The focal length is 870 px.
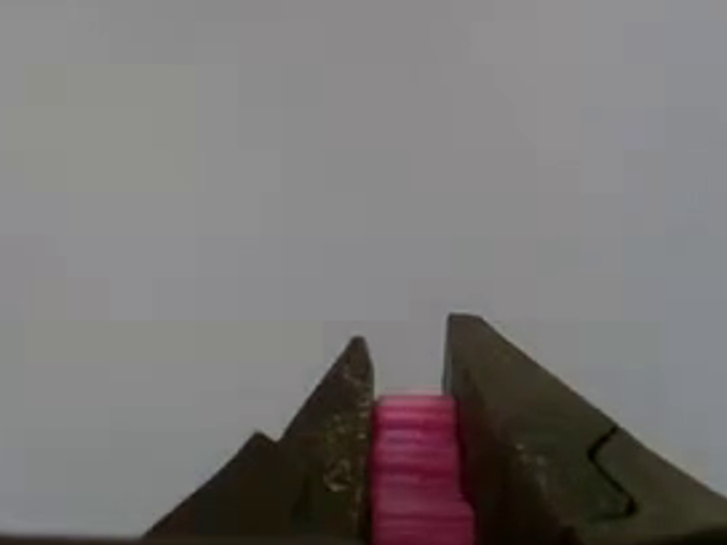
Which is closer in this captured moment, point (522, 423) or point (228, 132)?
point (522, 423)

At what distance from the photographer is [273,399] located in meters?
0.156

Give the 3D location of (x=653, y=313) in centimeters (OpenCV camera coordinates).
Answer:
(5.2, 0.7, 16.3)

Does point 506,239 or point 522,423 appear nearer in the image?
point 522,423

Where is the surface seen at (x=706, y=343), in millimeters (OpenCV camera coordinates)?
(61, 12, 163)

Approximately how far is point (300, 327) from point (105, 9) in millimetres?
74

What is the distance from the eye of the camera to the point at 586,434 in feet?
0.251

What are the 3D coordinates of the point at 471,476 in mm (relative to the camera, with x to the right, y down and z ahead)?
(9, 17, 77)

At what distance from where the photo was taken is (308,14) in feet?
0.550

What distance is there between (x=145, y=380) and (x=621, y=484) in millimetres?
105

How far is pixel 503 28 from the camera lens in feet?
0.557

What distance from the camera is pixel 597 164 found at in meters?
0.167

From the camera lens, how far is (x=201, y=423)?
0.155m

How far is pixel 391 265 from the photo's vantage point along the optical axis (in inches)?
6.34

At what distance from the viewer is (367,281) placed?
0.526 feet

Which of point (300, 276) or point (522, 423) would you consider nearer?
point (522, 423)

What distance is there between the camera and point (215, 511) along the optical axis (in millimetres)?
61

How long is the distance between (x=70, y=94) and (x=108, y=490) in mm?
75

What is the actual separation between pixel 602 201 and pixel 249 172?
66 mm

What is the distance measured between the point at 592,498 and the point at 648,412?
0.101 metres

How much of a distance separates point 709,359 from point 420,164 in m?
0.063
